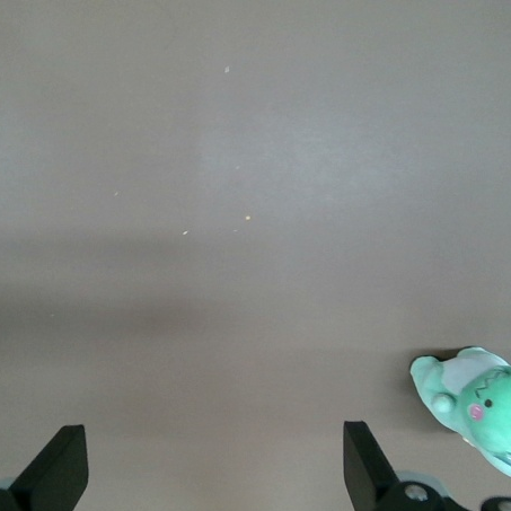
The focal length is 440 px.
### Depth to the green plush dinosaur, please.
Around 42.6 centimetres.

### Should the hand be moved left or right to match up with the green plush dinosaur?
My answer: right.

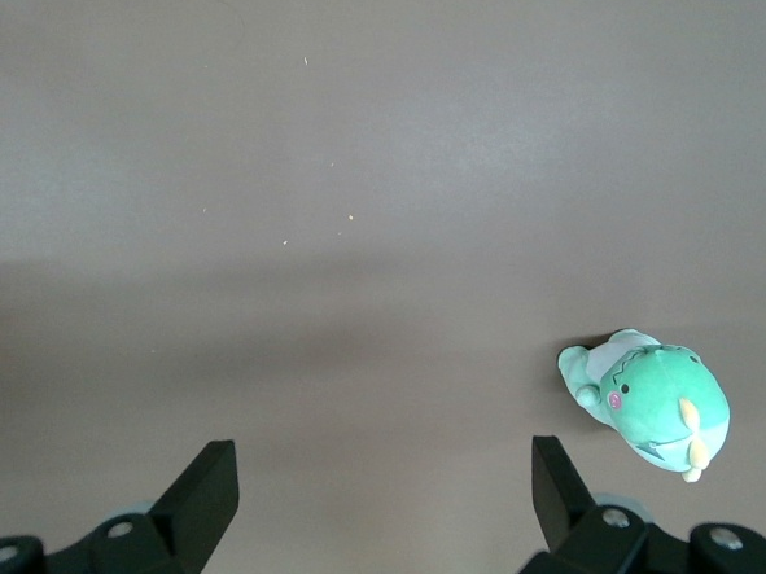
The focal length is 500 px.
### Depth to the green plush dinosaur, please.
Around 43.6 centimetres.

### Should the hand be moved left or right to match up with the green plush dinosaur?
My answer: right.

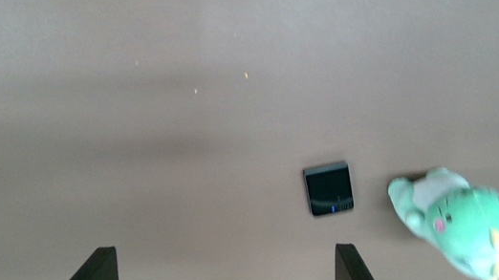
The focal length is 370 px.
### Depth to the green plush dinosaur, please.
Around 44.4 centimetres.

### Should the hand be moved left or right to match up with the green plush dinosaur?
My answer: right.

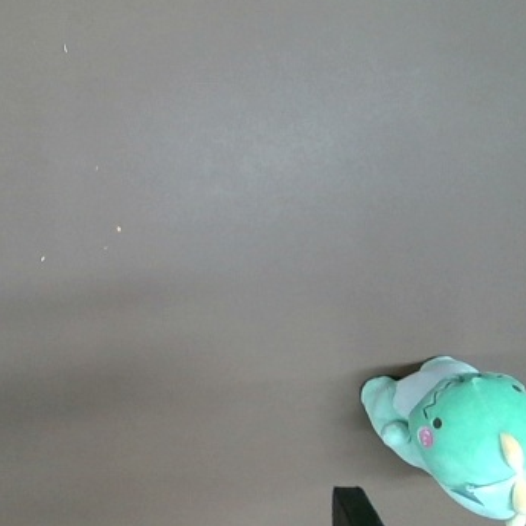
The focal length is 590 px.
### Depth to the green plush dinosaur, please.
Around 44.4 centimetres.

### Should the hand be moved left or right to match up with the green plush dinosaur?
My answer: right.

